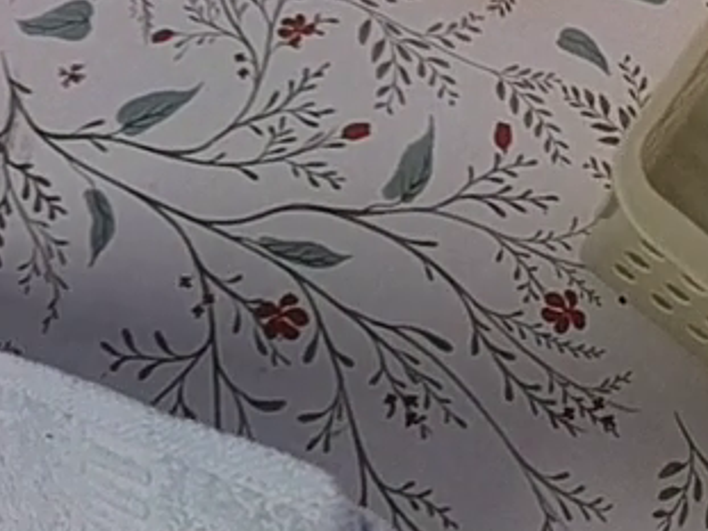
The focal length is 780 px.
Input: depth of point (137, 219)
In metres, please. Reply in plain English.
Output: The depth of point (137, 219) is 0.259 metres.
Input: Estimate the real-world distance between point (652, 317) and point (124, 28). In metres, please. Reply in plain English.
Output: The distance from point (652, 317) to point (124, 28) is 0.217 metres.
Input: Estimate depth: point (376, 101). In metres, please. Reply in plain English.
Output: Measured from the camera, point (376, 101) is 0.266 metres away.
Input: Is the gap between the camera and point (652, 317) smaller than 0.16 metres?
Output: no
Input: How far does point (358, 60) lie from the point of view of this shot in metres? Reply in plain English.
Output: Point (358, 60) is at a depth of 0.270 metres.
Input: What's the depth of point (235, 406) in this frame in metres? Reply in plain English.
Output: In this image, the depth of point (235, 406) is roughly 0.241 metres.
Input: Quick one: depth of point (445, 30) in metres? Reply in plain English.
Output: The z-distance from the camera to point (445, 30) is 0.271 metres.
Input: Estimate how far from the lens point (124, 28) is. In metres, please. Reply in plain English.
Output: From where the picture was taken, point (124, 28) is about 0.279 metres away.
